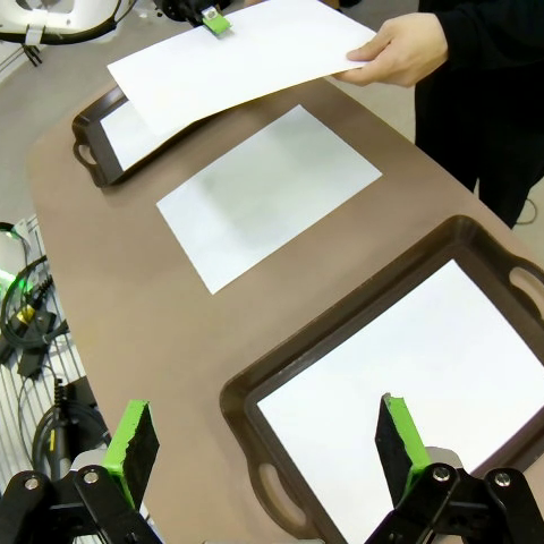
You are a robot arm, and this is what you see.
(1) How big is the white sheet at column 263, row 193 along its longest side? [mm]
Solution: 293 millimeters, roughly.
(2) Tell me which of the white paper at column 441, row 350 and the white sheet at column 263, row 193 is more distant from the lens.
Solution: The white sheet, it's more distant.
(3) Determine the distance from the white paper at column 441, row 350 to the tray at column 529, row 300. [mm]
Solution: Looks like 131 millimeters.
